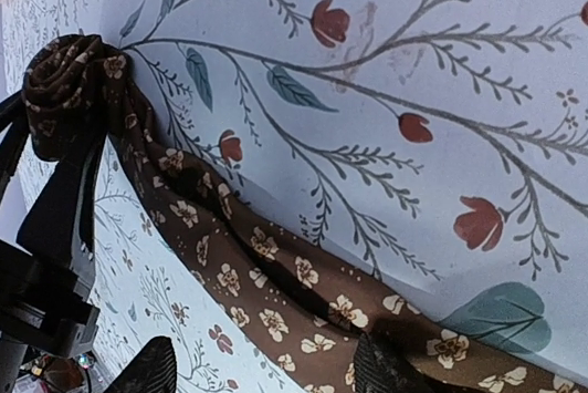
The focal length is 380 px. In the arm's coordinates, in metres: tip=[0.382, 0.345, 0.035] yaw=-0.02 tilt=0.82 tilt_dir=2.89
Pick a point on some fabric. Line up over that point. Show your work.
Fabric: pixel (304, 303)
Where the gripper would land: (304, 322)
Gap right in the picture ~ -0.003 m
Gap up in the picture ~ 0.004 m
Picture right, in the arm's axes = (cos(yaw), sin(yaw)) = (cos(-0.02), sin(-0.02)) = (1.000, -0.020)
Picture up, in the arm's axes = (-sin(yaw), cos(yaw)) = (0.020, 1.000)
Move = gap right * picture right + gap up * picture up = -0.003 * (1.000, -0.020) + 0.004 * (0.020, 1.000) = (-0.003, 0.004) m
Goal = tip + move = (0.382, 0.345) + (-0.003, 0.004) = (0.379, 0.349) m
Length of the move = sqrt((-0.003)**2 + 0.004**2) = 0.005 m
Lined up before moving (within 0.02 m)? 0.005 < 0.02, so yes
